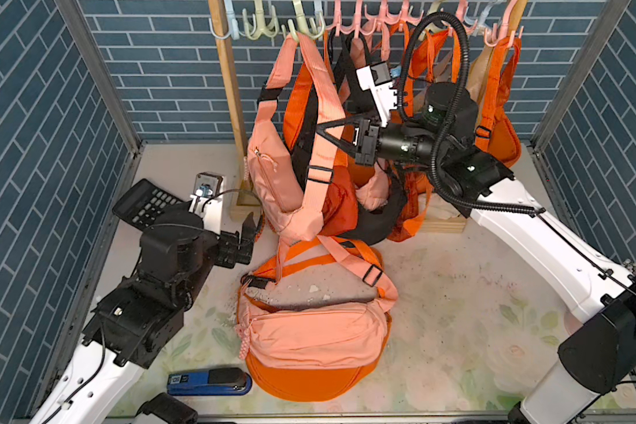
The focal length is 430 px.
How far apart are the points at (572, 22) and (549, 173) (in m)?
0.433
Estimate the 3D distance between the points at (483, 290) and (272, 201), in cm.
52.5
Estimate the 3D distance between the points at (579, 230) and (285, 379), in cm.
83.0
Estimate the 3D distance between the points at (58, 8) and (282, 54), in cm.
55.6
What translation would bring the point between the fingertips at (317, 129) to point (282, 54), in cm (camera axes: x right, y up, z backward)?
-6.1, 13.7, -6.5
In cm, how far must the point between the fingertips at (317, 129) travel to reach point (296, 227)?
18.6
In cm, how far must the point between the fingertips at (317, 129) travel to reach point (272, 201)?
19.8
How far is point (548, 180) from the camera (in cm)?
122.3
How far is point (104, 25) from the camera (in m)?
0.986
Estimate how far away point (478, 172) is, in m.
0.560
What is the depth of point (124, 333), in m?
0.462
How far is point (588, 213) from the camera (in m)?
1.068
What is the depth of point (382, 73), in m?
0.602
